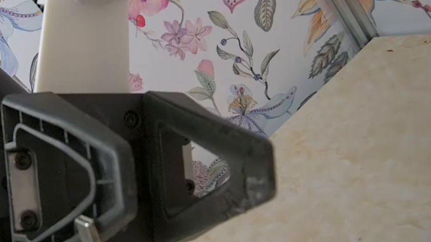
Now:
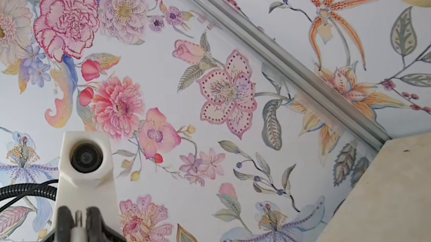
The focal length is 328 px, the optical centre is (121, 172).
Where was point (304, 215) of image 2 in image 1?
[273, 103]
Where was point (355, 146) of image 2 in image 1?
[341, 39]
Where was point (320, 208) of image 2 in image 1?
[290, 98]
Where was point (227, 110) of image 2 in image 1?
out of view
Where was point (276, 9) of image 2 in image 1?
out of view
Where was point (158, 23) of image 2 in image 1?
out of view
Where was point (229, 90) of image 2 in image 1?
out of view
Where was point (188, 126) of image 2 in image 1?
out of view
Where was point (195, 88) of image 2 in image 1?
out of view
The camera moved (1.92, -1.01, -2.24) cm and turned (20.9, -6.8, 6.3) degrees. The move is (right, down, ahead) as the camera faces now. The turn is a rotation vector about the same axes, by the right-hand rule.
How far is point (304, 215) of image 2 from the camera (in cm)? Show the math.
Match in image 1: (273, 103)
Lens distortion: small, but non-square pixels can throw off triangulation
Estimated depth ≈ 71.8 cm
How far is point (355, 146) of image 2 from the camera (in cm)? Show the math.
Match in image 1: (341, 39)
Lens distortion: small, but non-square pixels can throw off triangulation
Estimated depth ≈ 72.2 cm
